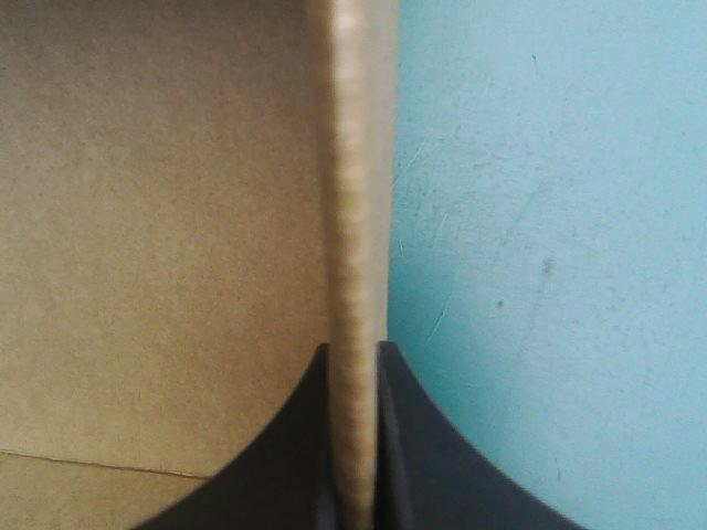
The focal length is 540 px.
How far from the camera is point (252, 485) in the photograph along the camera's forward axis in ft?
0.223

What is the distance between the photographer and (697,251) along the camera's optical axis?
33.6 cm

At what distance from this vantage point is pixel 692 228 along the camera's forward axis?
1.113 feet

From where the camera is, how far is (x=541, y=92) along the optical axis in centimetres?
37.3

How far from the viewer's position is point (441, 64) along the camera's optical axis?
39.1 centimetres

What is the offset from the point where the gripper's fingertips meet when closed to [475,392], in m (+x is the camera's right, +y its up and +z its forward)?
(0.076, -0.064, 0.221)

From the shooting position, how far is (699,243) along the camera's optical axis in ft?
1.104

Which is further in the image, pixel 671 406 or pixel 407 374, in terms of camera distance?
pixel 671 406

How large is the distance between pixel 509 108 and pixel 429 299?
0.467 feet

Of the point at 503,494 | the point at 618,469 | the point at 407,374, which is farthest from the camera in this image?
the point at 618,469

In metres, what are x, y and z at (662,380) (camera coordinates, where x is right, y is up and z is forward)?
(0.183, -0.083, 0.325)

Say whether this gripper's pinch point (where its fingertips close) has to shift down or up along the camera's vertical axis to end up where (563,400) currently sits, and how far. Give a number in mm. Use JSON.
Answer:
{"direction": "down", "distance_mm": 65}

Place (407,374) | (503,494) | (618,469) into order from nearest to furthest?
1. (503,494)
2. (407,374)
3. (618,469)

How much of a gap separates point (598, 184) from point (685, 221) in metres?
0.055

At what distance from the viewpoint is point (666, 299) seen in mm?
334

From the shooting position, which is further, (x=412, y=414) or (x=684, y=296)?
(x=684, y=296)

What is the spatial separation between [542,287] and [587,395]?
0.225 ft

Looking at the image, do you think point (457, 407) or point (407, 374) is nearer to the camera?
point (407, 374)

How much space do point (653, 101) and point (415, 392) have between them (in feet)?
1.124

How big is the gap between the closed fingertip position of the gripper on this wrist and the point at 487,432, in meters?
0.245

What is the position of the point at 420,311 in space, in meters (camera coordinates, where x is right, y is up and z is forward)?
(0.045, -0.048, 0.360)

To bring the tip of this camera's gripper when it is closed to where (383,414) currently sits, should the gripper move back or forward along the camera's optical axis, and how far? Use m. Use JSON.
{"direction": "back", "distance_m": 0.033}

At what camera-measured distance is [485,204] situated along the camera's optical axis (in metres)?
0.365

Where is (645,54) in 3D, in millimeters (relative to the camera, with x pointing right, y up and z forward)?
(194, 122, 365)

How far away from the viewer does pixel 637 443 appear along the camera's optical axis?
1.051 ft

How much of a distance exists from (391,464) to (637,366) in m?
0.305

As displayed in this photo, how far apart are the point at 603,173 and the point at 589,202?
0.021 metres
